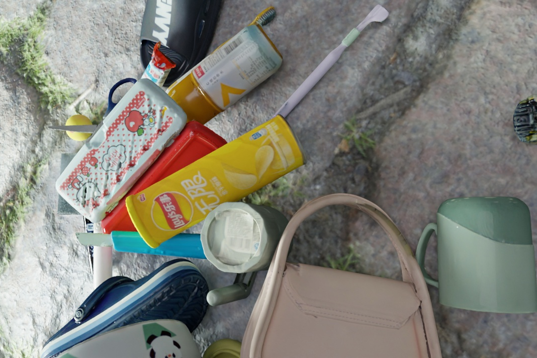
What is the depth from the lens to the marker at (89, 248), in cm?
66.1
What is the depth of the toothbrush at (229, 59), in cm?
62.0
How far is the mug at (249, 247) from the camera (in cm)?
53.9
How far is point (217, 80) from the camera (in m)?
0.56
